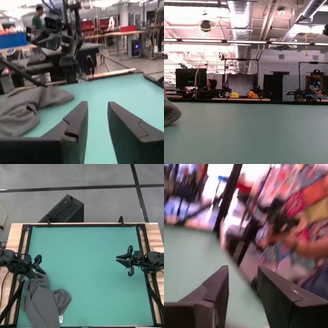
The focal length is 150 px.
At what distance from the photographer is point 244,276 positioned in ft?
1.986

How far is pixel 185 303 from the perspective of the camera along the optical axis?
0.035 meters

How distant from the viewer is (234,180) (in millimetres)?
752

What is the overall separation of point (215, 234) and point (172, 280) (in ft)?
1.552

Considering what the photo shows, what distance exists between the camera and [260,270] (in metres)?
0.099

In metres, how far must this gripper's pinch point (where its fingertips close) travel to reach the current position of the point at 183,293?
0.354

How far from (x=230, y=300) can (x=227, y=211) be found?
1.653ft

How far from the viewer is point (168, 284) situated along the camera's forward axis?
400 millimetres

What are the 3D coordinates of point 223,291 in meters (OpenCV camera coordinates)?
(-0.012, 0.024, 0.076)

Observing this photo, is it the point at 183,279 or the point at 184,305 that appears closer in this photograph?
the point at 184,305

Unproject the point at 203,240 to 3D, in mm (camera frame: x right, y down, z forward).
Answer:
(-221, -27, 749)

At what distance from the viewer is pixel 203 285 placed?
7.2cm

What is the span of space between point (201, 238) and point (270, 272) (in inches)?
27.89

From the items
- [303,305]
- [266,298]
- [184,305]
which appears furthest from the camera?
[266,298]

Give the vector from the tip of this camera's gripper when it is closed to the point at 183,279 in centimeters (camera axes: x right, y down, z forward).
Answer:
(-19.4, 8.6, 33.4)

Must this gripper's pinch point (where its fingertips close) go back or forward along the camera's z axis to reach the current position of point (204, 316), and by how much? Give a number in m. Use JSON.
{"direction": "back", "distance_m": 0.066}

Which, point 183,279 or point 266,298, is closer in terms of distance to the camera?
point 266,298

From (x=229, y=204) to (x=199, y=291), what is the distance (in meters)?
0.770

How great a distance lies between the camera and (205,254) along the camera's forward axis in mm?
635

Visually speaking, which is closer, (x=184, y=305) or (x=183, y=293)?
(x=184, y=305)

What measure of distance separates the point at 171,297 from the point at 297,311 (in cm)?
39.4

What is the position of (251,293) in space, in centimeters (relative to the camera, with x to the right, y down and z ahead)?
(1.7, 16.8, 52.2)

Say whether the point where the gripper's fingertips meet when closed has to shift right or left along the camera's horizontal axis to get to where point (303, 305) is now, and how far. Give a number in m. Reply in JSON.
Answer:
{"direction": "right", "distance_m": 0.023}

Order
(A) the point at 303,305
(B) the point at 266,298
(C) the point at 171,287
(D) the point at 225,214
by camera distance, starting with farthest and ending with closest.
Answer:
(D) the point at 225,214
(C) the point at 171,287
(B) the point at 266,298
(A) the point at 303,305

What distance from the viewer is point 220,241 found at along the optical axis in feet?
2.559

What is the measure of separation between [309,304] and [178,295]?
0.402 m

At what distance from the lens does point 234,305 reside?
44.1 centimetres
